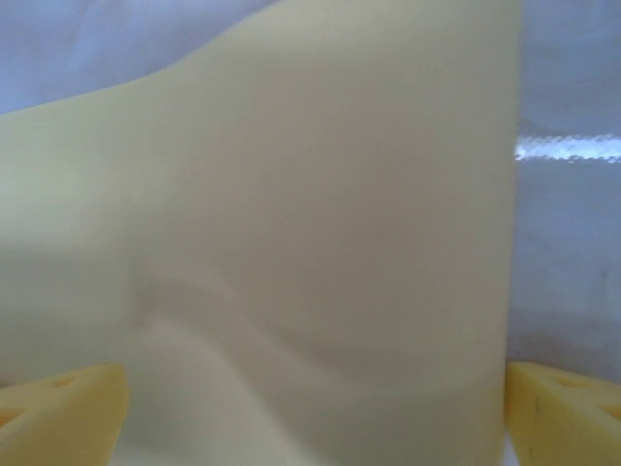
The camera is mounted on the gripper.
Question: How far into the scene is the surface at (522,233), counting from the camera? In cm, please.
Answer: 8.4 cm, roughly.

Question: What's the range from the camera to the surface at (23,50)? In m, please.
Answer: About 0.099 m from the camera.

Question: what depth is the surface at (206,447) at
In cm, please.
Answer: I'd say 11.6 cm.

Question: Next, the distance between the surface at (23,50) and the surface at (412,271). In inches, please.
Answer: I get 4.5 in.

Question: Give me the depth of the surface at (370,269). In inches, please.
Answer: Approximately 3.5 in.

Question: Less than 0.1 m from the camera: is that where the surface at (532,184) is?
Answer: yes

